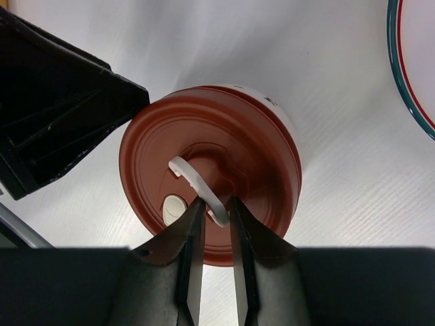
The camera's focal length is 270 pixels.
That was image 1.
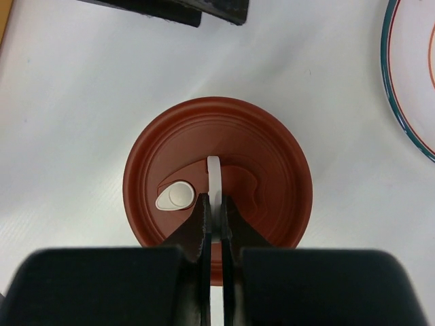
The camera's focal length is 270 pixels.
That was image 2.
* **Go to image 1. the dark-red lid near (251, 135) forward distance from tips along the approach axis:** 1.4 cm
